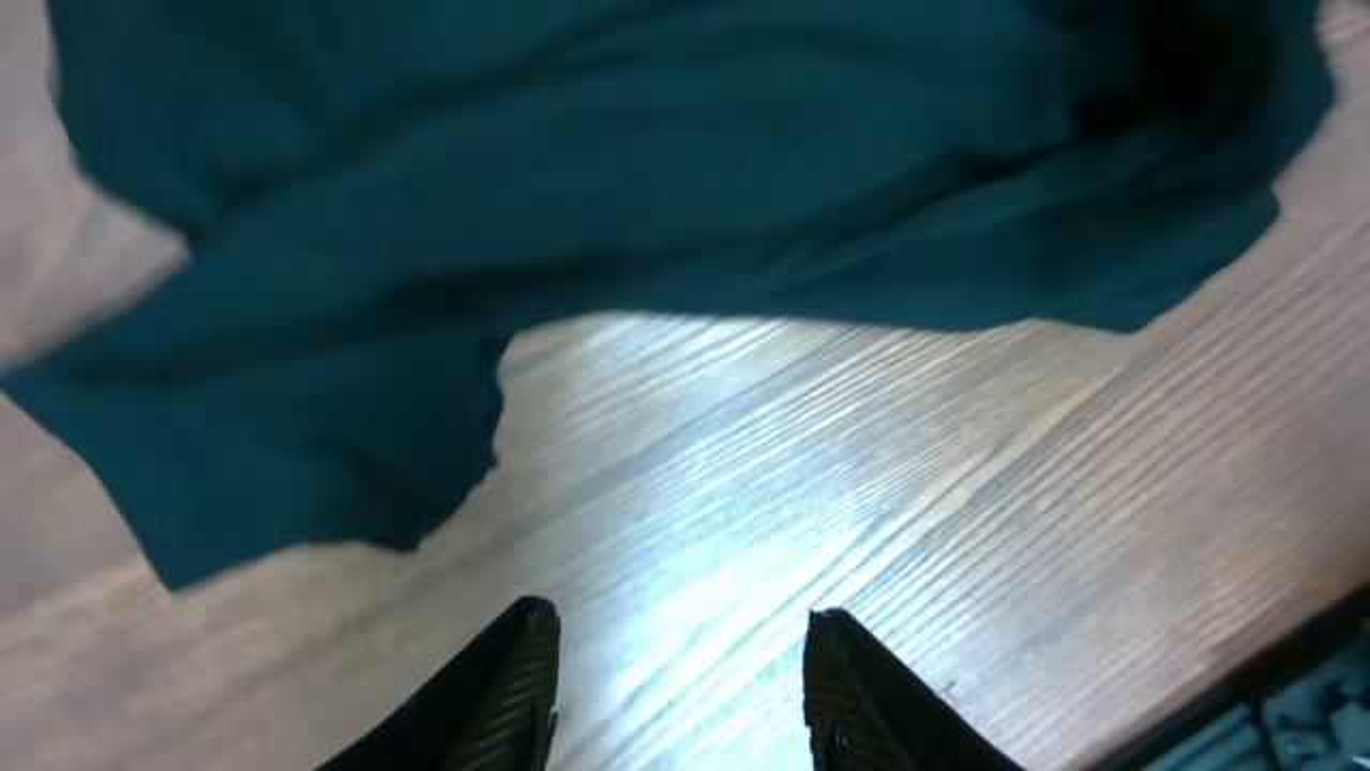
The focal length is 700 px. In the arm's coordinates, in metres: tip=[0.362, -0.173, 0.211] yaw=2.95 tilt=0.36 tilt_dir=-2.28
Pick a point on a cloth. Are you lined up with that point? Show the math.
Cloth: at (450, 172)
Going straight down, the gripper lands at: (592, 392)
Gap right in the picture ≈ -0.056 m
Gap up in the picture ≈ 0.091 m
Picture right, in the arm's axes = (cos(yaw), sin(yaw)) = (cos(2.95), sin(2.95)) = (-0.982, 0.190)
Picture up, in the arm's axes = (-sin(yaw), cos(yaw)) = (-0.190, -0.982)
Move = gap right × picture right + gap up × picture up = -0.056 × (-0.982, 0.190) + 0.091 × (-0.190, -0.982) = (0.038, -0.100) m
Target = tip + move = (0.362, -0.173) + (0.038, -0.100) = (0.400, -0.273) m
Length of the move = √(0.038² + (-0.100)²) = 0.107 m
Lined up (within 0.02 m)? 0.107 ≥ 0.02, so no
